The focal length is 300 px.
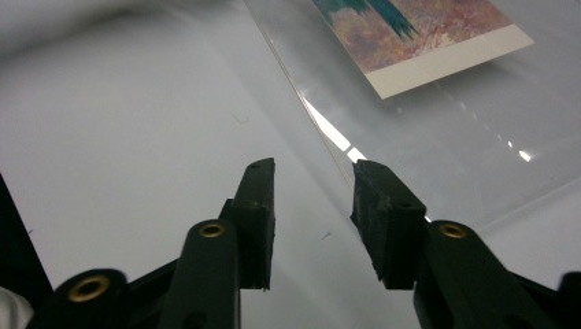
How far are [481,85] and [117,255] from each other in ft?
0.90

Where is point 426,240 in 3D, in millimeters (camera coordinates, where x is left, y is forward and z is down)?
(-33, 71, 18)

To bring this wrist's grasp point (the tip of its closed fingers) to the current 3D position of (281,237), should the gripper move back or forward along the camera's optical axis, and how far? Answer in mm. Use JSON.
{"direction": "forward", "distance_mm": 49}

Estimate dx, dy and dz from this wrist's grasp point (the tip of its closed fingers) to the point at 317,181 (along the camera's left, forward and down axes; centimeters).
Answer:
(-0.8, 7.0, 0.4)

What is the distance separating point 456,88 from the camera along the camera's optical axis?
0.23 meters

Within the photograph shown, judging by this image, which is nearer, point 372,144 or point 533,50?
point 372,144

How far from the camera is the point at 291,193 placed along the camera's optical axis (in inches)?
7.01

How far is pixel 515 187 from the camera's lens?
0.17 metres

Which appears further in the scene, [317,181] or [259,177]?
[317,181]

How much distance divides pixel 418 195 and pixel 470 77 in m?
0.13

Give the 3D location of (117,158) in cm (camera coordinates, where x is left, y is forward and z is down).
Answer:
(11.7, 20.1, -0.4)

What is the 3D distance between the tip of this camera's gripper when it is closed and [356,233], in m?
0.06

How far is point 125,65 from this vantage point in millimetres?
265

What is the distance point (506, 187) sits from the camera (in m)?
0.18

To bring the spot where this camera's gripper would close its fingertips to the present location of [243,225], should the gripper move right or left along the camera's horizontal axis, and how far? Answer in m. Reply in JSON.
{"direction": "left", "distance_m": 0.021}

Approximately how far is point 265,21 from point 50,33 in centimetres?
22.1

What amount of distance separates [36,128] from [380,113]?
0.841 ft

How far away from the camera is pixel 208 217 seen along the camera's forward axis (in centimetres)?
17.1

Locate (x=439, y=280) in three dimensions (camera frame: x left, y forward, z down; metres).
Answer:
(-0.030, 0.060, 0.024)

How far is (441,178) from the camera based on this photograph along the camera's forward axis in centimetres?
18.1

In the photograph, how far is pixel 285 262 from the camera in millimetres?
154

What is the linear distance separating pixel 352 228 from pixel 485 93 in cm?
15.6

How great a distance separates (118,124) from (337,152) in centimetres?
16.2

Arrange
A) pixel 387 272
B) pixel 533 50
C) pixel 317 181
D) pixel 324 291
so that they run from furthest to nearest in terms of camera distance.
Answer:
pixel 533 50
pixel 317 181
pixel 324 291
pixel 387 272

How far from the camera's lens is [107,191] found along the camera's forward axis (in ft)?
0.61

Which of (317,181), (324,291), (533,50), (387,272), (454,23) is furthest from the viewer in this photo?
(533,50)

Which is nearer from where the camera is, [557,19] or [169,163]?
[169,163]
